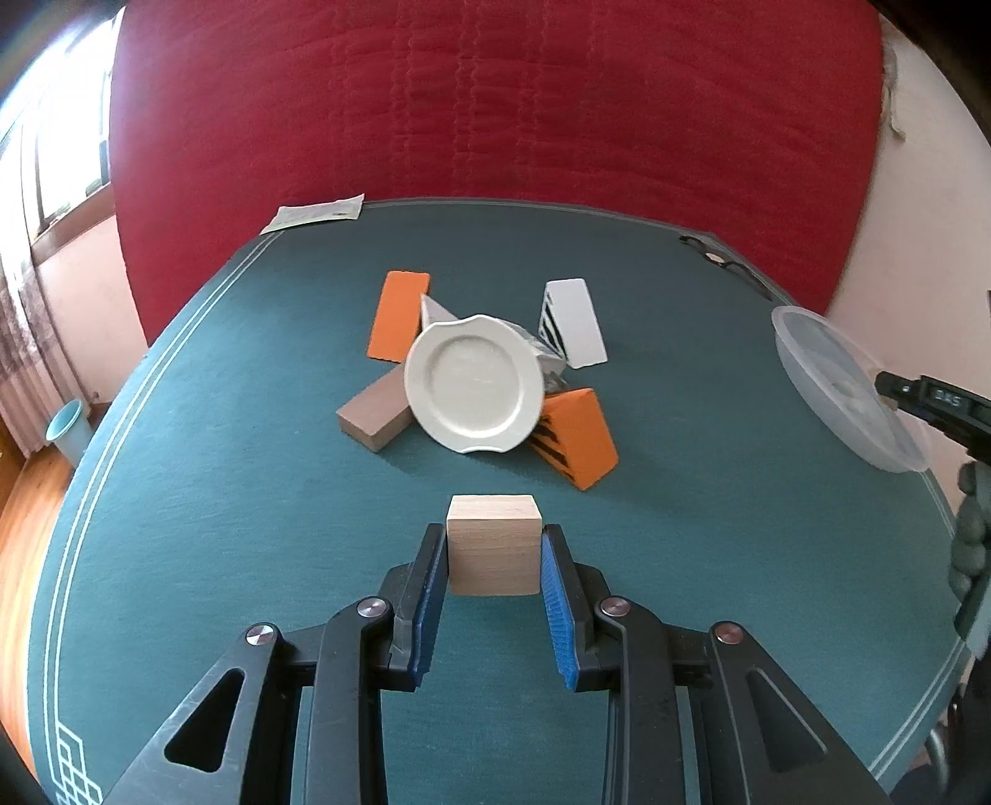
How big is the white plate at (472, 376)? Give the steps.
True size ≈ 6.0 cm
Edge pixels: (462, 319), (486, 450)
Size in the image = sqrt((486 - 462)^2 + (450 - 319)^2) = 133 px
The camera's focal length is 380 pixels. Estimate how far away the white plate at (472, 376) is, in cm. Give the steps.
Distance = focal length * true size / size in the image = 380 * 6.0 / 133 = 17.1 cm
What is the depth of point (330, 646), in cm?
6.0
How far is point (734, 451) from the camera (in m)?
0.200
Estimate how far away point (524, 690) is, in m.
0.113
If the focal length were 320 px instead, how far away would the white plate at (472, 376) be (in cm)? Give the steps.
Distance = focal length * true size / size in the image = 320 * 6.0 / 133 = 14.4 cm
